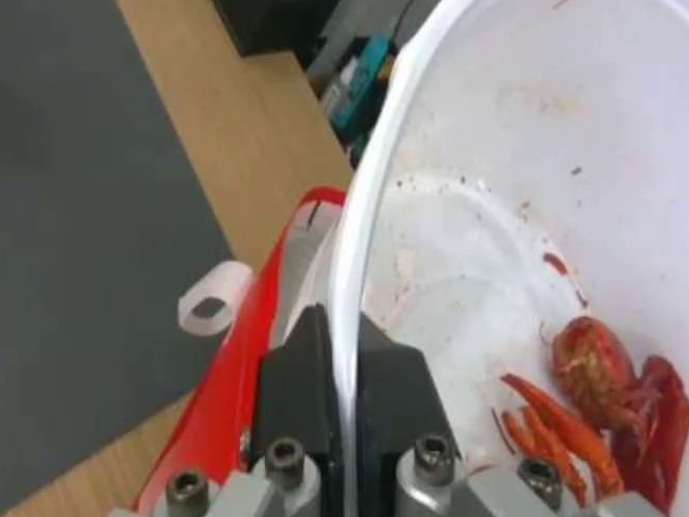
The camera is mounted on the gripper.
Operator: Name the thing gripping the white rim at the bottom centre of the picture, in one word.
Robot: Gripper
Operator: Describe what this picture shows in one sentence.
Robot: A black gripper holds the rim of a white container with red and orange crayfish-like pieces inside, next to a red-edged object and a wooden surface with a dark grey area.
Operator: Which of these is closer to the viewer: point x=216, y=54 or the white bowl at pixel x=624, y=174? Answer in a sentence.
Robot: The closer one is the white bowl at pixel x=624, y=174.
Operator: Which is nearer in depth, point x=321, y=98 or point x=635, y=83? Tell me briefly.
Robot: Point x=635, y=83.
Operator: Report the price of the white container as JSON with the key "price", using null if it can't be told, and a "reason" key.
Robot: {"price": null, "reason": "The price can't be told from the photo."}
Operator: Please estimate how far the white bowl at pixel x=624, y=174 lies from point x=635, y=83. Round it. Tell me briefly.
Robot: 3 cm or so.
